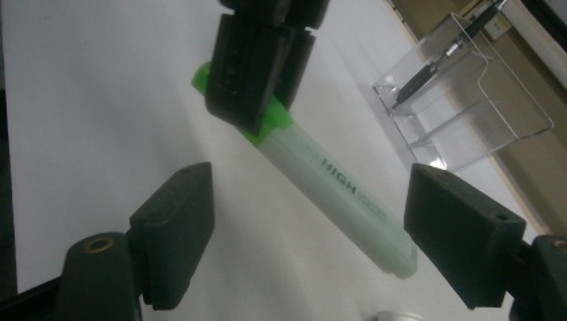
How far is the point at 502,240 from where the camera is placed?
0.214ft

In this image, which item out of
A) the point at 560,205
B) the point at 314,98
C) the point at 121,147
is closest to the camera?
the point at 121,147

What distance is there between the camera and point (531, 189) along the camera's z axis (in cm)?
134.3

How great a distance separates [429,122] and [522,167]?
4.783 ft

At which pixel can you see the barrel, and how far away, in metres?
(334,182), 0.119 metres

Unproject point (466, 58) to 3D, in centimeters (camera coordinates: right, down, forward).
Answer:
(16.1, -9.0, 25.4)

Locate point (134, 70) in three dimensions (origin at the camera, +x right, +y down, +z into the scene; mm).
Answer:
(-92, -56, 180)

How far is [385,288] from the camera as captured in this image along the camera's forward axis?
0.200 m

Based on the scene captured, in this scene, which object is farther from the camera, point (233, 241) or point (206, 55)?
point (206, 55)

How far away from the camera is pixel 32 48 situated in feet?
0.503

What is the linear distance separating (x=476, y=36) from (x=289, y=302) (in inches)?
12.40

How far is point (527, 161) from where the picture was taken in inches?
52.72

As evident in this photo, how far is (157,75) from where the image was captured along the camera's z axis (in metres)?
0.186

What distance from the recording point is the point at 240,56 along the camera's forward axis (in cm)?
9.8

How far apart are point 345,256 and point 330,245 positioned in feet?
0.042

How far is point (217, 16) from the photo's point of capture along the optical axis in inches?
9.75

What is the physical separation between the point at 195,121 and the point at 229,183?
0.046 meters

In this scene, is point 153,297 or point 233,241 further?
point 233,241
